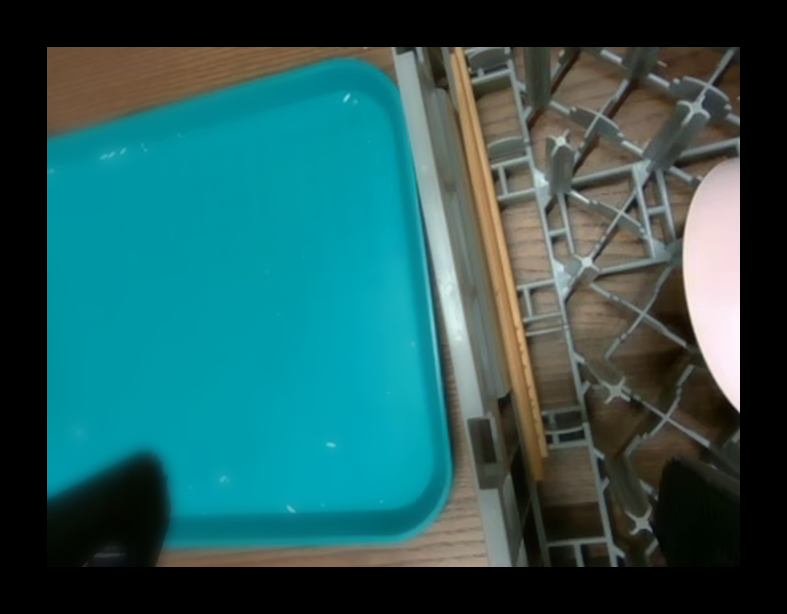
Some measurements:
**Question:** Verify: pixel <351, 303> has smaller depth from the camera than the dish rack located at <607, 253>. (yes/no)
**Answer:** no

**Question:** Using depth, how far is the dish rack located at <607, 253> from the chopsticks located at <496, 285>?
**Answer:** 7.0 centimeters

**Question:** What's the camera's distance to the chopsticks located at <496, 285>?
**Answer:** 27.6 centimeters

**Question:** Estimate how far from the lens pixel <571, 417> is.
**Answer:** 29.0 centimeters

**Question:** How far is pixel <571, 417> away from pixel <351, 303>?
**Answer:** 15.1 centimeters

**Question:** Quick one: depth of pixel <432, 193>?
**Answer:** 21.8 centimeters

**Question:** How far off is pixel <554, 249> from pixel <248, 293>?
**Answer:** 20.5 centimeters

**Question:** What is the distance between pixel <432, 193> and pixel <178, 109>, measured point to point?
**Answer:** 24.2 centimeters

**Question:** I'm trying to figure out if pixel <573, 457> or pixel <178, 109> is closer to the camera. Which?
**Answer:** pixel <573, 457>

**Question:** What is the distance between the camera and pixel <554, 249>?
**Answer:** 29.4 centimeters

